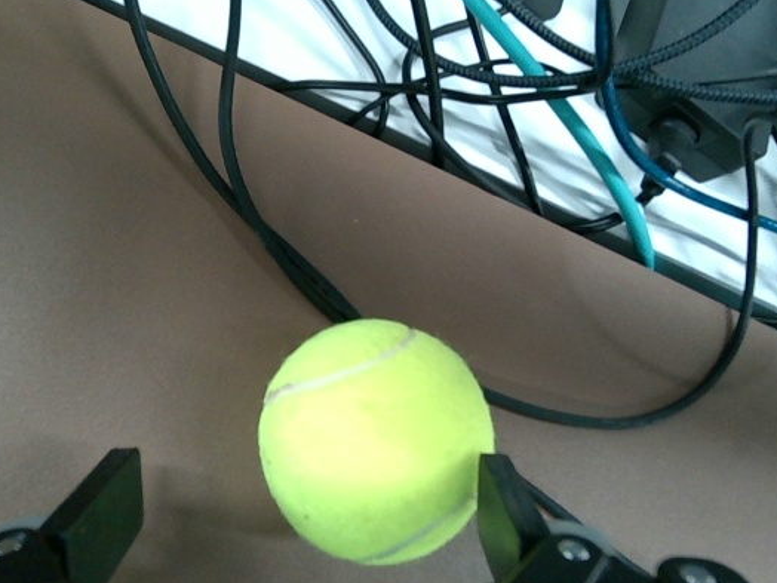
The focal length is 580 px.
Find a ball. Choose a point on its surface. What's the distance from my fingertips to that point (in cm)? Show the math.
Where the fingertips would meet: pixel (314, 466), depth ≈ 16.4 cm
Ball: pixel (377, 441), depth ≈ 14.3 cm
Forward = object depth − fingertip depth = 14.3 − 16.4 = -2.1 cm
Right of the fingertips ≈ 1.7 cm
Down from the fingertips ≈ -1.4 cm
Straight-line distance = √(forward² + right² + down²) = √((-2.1)² + 1.7² + (-1.4)²) = 3.0 cm
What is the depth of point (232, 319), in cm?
19.7
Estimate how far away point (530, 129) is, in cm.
28.4
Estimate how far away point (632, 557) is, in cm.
22.6
